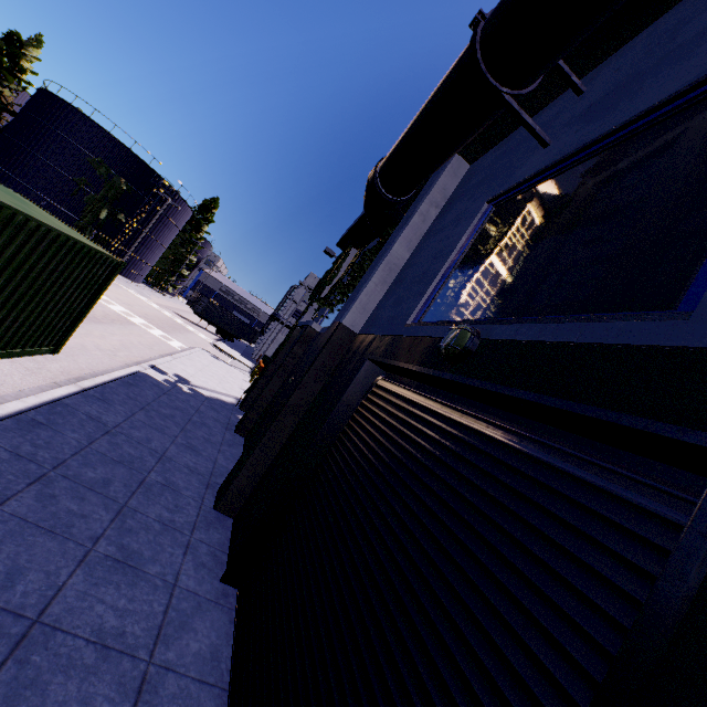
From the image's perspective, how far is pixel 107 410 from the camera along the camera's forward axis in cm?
882

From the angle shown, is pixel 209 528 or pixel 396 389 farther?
pixel 209 528

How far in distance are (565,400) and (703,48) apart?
12.9 feet

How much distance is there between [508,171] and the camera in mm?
5969

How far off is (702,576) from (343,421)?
16.5 ft

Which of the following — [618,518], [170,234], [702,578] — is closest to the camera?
[702,578]

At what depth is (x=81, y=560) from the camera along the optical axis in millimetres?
4590

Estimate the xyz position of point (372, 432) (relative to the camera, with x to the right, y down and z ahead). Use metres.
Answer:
(0.28, 1.14, 5.08)

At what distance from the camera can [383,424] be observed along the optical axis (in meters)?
4.93

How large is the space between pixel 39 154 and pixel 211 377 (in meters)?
34.9

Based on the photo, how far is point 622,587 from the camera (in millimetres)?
1732

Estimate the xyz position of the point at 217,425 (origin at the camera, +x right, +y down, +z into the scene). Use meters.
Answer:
(-4.98, 2.64, 12.91)

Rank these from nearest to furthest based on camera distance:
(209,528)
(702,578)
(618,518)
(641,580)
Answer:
(702,578) < (641,580) < (618,518) < (209,528)

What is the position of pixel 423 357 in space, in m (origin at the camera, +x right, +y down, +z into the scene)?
(0.89, 0.05, 4.50)

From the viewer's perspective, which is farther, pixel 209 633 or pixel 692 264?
pixel 209 633

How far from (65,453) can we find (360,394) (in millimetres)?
5403

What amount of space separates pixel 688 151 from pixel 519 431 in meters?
2.68

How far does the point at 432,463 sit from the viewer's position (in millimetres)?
3531

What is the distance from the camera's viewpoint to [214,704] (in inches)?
157

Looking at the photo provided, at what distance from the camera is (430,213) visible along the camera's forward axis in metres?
8.47

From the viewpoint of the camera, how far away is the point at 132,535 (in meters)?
5.53

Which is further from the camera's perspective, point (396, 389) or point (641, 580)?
point (396, 389)

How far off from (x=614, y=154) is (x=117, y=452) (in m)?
9.52
